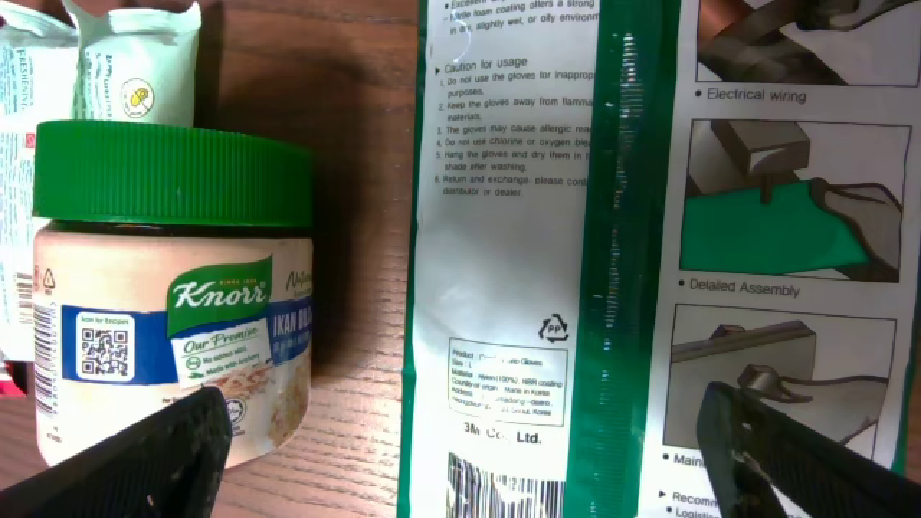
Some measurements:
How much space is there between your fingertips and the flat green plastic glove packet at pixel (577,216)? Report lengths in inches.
Around 2.5 inches, I'd say.

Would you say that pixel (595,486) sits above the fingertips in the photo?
No.

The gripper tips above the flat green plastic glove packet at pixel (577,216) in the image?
No.

